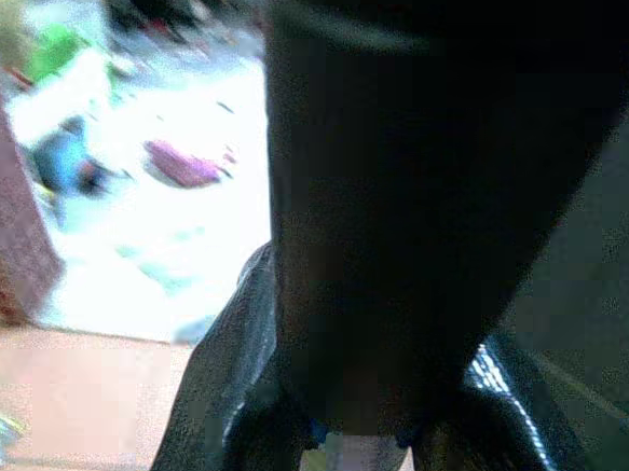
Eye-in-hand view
The camera is separated from the surface at [497, 204] by five centimetres.
The camera is separated from the surface at [17, 429] by eighty-two centimetres.
The camera is separated from the surface at [271, 385] by six centimetres.
The camera is separated from the surface at [336, 465] by eight centimetres.
The camera is separated from the surface at [470, 135] by five centimetres.
The camera is separated from the surface at [309, 420] by seven centimetres.
The camera sees the surface at [14, 441] at a depth of eighty-one centimetres.
